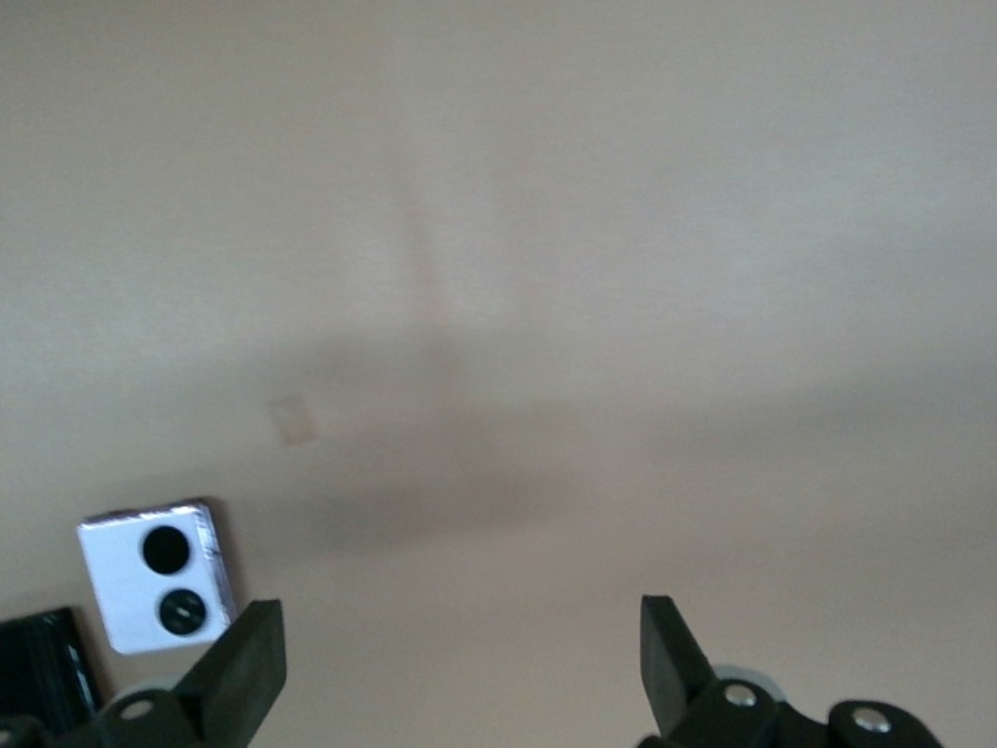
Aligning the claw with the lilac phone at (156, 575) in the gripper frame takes 0.200 m left and 0.073 m down.
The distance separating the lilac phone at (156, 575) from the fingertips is 0.288 m.
